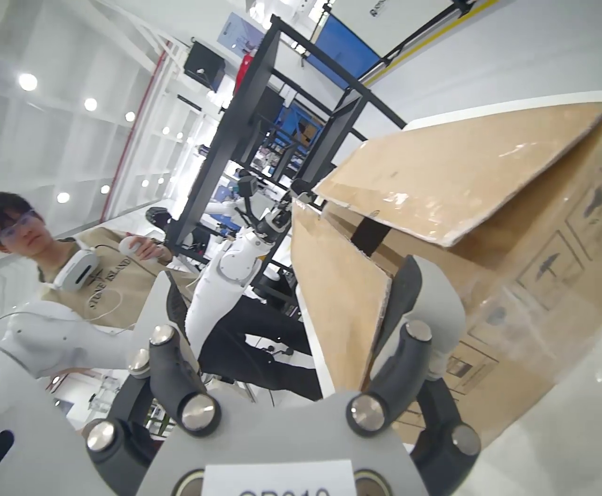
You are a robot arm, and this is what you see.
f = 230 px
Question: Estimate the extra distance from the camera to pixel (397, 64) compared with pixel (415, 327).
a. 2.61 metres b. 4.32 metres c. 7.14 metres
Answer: a

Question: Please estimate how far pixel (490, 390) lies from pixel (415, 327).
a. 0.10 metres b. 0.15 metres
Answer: b

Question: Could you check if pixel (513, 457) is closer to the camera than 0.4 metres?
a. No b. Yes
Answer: b

